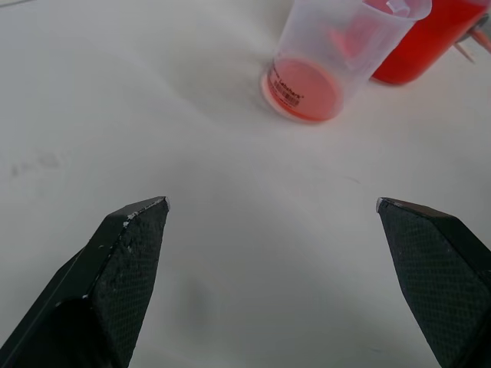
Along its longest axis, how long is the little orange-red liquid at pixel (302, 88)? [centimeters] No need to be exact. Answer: about 6 cm
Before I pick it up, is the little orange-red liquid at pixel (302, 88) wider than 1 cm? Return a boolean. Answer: true
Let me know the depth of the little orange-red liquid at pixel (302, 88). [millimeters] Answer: about 196 mm
